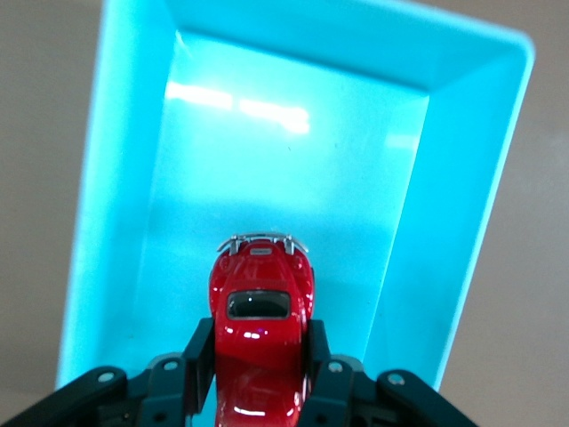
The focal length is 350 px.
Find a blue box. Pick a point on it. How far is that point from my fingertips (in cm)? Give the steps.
Where the fingertips would meet: at (264, 340), depth ≈ 16.4 cm
Blue box: at (347, 124), depth ≈ 29.5 cm
Ahead = object depth − fingertip depth = 29.5 − 16.4 = 13.1 cm
Right of the fingertips ≈ 6.3 cm
Down from the fingertips ≈ -13.7 cm
Distance = √(ahead² + right² + down²) = √(13.1² + 6.3² + (-13.7)²) = 20.0 cm
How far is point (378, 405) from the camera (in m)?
0.104
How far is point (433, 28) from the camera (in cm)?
20.3
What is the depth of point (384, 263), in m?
0.318
